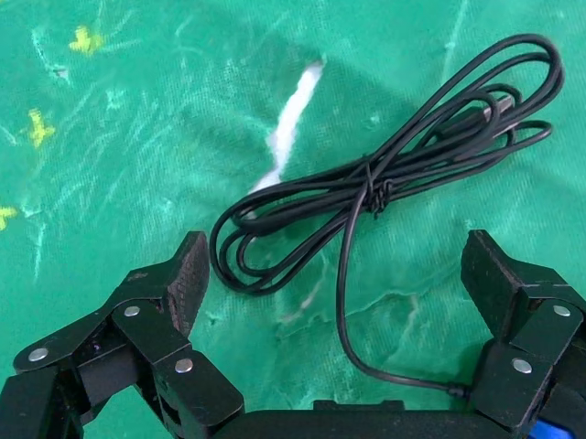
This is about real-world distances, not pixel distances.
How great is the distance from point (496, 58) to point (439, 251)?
7.8 centimetres

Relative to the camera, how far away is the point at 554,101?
0.147 metres

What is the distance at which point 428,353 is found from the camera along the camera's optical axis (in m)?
0.155

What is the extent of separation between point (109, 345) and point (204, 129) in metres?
0.103

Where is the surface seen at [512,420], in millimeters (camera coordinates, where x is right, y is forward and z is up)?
(37, 64, -34)

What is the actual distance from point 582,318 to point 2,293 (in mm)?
222

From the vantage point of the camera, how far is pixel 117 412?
168 mm

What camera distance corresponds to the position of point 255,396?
164mm

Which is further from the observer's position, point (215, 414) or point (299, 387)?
point (299, 387)

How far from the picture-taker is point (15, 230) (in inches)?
7.30

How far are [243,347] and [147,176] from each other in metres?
0.084

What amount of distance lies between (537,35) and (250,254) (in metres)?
0.136

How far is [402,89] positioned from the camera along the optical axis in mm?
159

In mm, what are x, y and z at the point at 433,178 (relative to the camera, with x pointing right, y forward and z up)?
(54, 150, 16)

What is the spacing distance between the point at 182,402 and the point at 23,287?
15.1 cm

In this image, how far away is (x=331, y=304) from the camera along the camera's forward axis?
16.2cm

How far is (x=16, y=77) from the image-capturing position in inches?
7.39

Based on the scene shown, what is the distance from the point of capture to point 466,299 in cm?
15.5

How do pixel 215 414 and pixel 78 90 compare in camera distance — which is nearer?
pixel 215 414

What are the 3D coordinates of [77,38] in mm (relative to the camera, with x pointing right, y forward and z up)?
(-97, 185, 82)

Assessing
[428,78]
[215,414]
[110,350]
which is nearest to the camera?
[215,414]

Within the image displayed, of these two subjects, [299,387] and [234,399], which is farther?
[299,387]

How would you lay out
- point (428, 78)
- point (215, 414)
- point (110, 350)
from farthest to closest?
point (428, 78) → point (110, 350) → point (215, 414)
